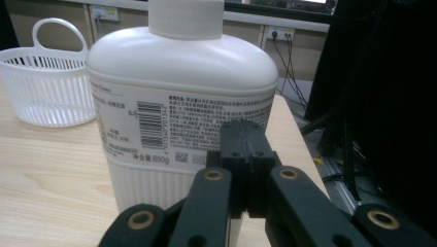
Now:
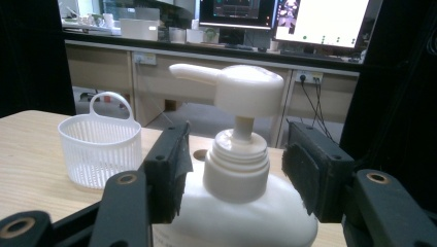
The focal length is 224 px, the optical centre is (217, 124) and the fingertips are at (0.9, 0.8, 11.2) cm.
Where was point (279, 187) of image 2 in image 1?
[236, 39]
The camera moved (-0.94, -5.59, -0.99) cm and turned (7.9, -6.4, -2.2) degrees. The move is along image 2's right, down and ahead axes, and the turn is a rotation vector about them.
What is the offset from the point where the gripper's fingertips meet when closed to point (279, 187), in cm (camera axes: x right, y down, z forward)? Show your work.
Match in image 1: (236, 39)
Lens distortion: small
With the camera's turn undone = (236, 39) rotated by (-7.9, 6.4, 2.2) degrees = (263, 73)
Disparity in y = 73 - 187 = -114 px
Pixels from centre = 73 - 124 = -51 px
Depth = (focal length * move down - pixels from centre * move ahead) / disparity = (224 * (-5.59) - (-51) * (-0.99)) / (-114) = (-1252.16 - 50.49) / (-114) = -1302.65 / (-114) = 11.4 cm
Right of the camera = (x - centre x) * depth / focal length = (279 - 217) * 11.4 / 224 = 3.2 cm
Down from the camera = (y - centre y) * depth / focal length = (187 - 124) * 11.4 / 224 = 3.2 cm
Offset = (right, down, depth) - fingertips = (3.2, 3.2, 11.4) - (0.9, 0.8, 11.2) = (2.3, 2.4, 0.2) cm
Would the fingertips close on that exact spot? no
